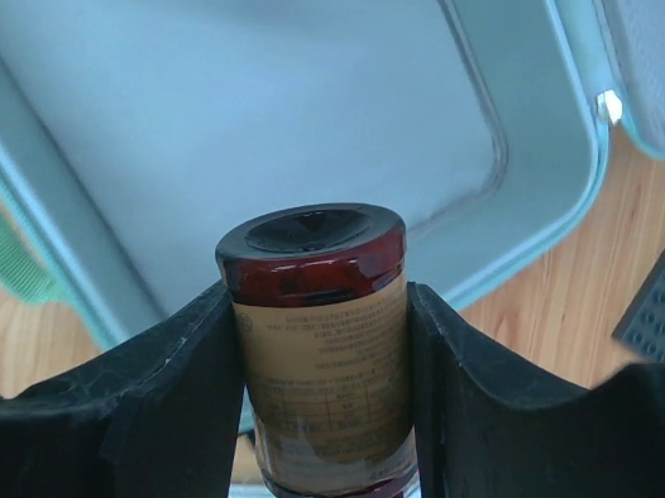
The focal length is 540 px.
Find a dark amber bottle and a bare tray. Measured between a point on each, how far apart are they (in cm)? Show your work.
Dark amber bottle: at (325, 358), depth ≈ 11.3 cm
Bare tray: at (237, 78), depth ≈ 27.0 cm
Offset across the image ≈ 11.4 cm
Depth offset = 27.0 − 11.3 = 15.7 cm
Total distance = √(offset across the image² + depth offset²) = √(11.4² + 15.7²) = 19.4 cm
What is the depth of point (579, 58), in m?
0.238
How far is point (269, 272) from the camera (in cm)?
10.9
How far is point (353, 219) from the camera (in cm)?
13.2
